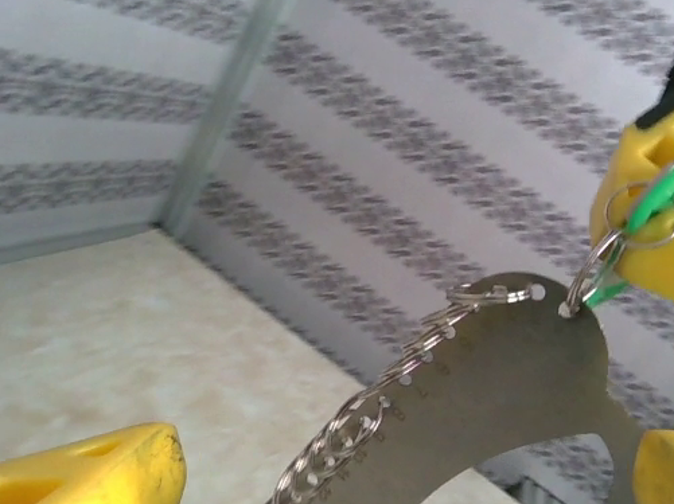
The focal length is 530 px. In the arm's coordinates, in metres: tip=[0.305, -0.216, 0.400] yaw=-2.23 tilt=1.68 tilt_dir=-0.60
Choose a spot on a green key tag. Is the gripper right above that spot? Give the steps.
Green key tag: pixel (658, 194)
Where the gripper would land: below the image
Error right in the image ≈ 0.034 m
Error up in the image ≈ 0.052 m
Image right, in the arm's axes = (cos(yaw), sin(yaw)) = (cos(-2.23), sin(-2.23)) = (-0.612, -0.790)
Image up, in the arm's axes = (-sin(yaw), cos(yaw)) = (0.790, -0.612)
Move = error right × image right + error up × image up = 0.034 × (-0.612, -0.790) + 0.052 × (0.790, -0.612) = (0.020, -0.059) m
New position = tip + move = (0.305, -0.216) + (0.020, -0.059) = (0.325, -0.275) m
Distance to move = √(0.020² + (-0.059)²) = 0.062 m
Lined up (within 0.02 m)? 0.062 ≥ 0.02, so no
